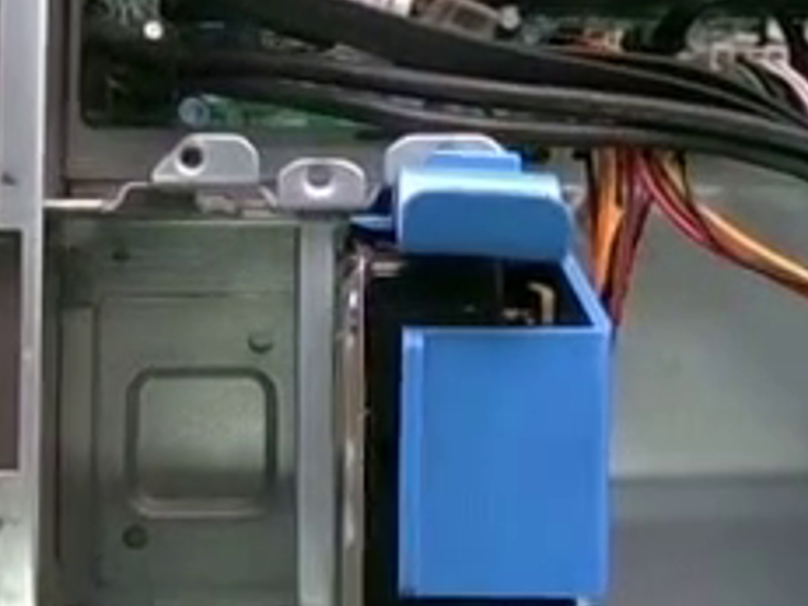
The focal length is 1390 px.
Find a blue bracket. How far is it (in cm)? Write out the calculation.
Location: (505, 408)
Endpoints: (398, 377), (605, 374)
Span in the image = sqrt((605 - 398)^2 + (377 - 374)^2) = 207 px
Physical span: about 1.9 cm
Distance = focal length * physical span / span in the image = 1390 * 1.9 / 207 = 12.8 cm
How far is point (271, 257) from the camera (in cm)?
34.6
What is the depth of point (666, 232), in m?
0.358
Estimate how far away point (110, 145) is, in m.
0.336
